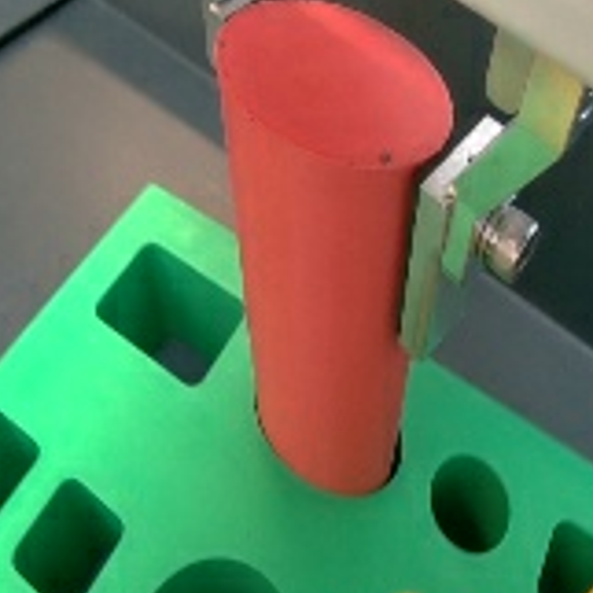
(1) In this picture, how far from the camera is the point at 281,263? Reply in plain English.
Solution: The depth of the point at 281,263 is 0.130 m.
(2) Can you tell how far the point at 156,406 is from the camera? Reply in plain English.
Solution: Relative to the camera, the point at 156,406 sits at a depth of 0.207 m.
(3) What's the camera depth reading for the point at 362,186? Reply in plain English.
Solution: By my estimate, the point at 362,186 is 0.109 m from the camera.
(4) Which would the camera see as farther away: the point at 572,123 or the point at 116,163? Reply in plain English.
Solution: Measured from the camera, the farther of the point at 572,123 and the point at 116,163 is the point at 116,163.
(5) Depth estimate for the point at 583,267, please. Reply in plain English.
Solution: The camera sees the point at 583,267 at a depth of 0.266 m.
(6) The point at 539,274 — depth? Reply in plain English.
Solution: Relative to the camera, the point at 539,274 sits at a depth of 0.281 m.
